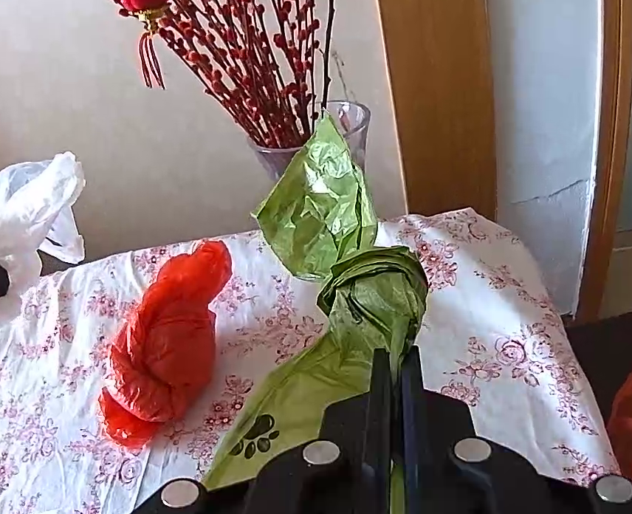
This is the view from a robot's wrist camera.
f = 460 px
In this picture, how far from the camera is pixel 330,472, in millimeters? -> Roughly 77mm
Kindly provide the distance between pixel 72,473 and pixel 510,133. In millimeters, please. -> Roughly 763mm
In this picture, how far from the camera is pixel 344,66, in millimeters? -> Roughly 675mm
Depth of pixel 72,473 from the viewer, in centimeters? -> Roughly 24cm
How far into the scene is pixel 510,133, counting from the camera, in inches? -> Roughly 28in
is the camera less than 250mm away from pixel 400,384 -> Yes
